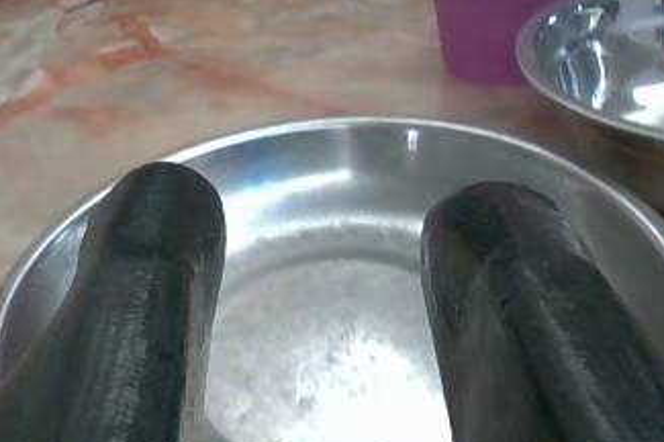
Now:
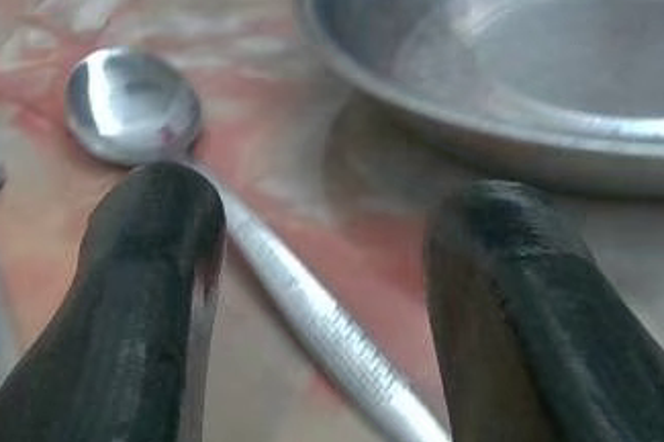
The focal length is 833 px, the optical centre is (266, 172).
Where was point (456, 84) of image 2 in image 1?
hidden
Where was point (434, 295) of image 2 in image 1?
on the gripper
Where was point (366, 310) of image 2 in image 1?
out of view
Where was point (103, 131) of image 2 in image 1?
out of view
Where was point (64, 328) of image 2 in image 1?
on the gripper
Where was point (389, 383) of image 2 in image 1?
out of view
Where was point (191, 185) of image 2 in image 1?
on the gripper
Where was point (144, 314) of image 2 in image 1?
on the gripper
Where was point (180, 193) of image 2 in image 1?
on the gripper
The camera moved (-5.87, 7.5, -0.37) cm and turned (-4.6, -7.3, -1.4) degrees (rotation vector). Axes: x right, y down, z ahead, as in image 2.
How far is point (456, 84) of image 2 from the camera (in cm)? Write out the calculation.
Same point in image 1: hidden, so can't triangulate
Depth by eye ≈ 25.0 cm
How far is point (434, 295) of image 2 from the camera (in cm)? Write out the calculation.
Same point in image 1: it moves with the camera, so can't triangulate
Depth by eye ≈ 10.2 cm
